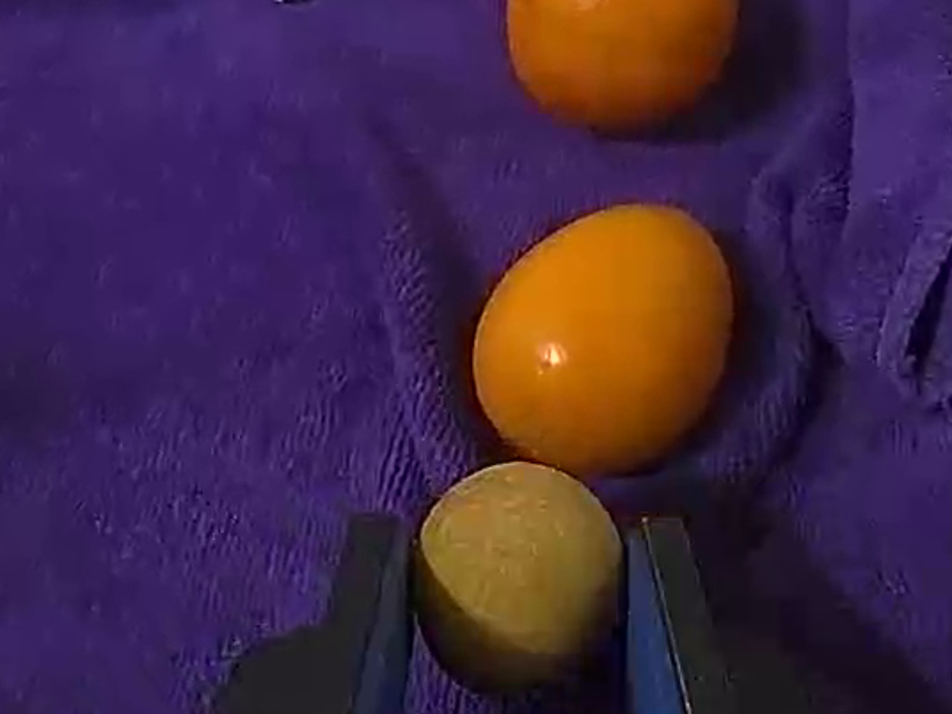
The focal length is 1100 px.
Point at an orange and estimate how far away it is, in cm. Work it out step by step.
Position in the image: (608, 333)
Edges: (473, 341), (729, 341)
Span in the image = 729 − 473 = 256 px
Actual span ≈ 3.3 cm
Distance = focal length × actual span ÷ span in the image = 1100 × 3.3 ÷ 256 = 14.2 cm
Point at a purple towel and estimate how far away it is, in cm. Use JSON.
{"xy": [7, 396], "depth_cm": 16.8}
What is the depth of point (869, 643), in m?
0.113
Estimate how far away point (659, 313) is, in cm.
13.4
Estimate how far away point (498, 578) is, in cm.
10.8
